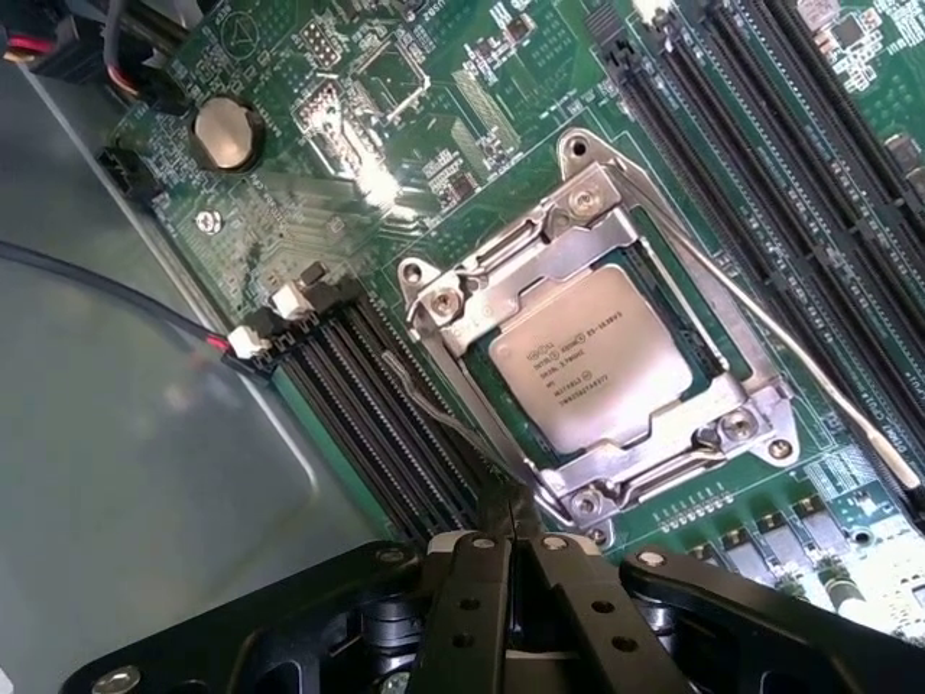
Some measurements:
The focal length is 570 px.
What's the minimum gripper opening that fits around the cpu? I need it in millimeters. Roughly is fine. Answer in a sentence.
To fit around the cpu, the fingers should spread 43 millimeters.
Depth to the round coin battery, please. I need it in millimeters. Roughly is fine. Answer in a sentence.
Looking through the camera, the round coin battery is about 167 millimeters away.
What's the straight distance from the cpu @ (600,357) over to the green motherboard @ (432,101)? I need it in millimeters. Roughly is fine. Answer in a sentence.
The cpu and the green motherboard are 82 millimeters apart.
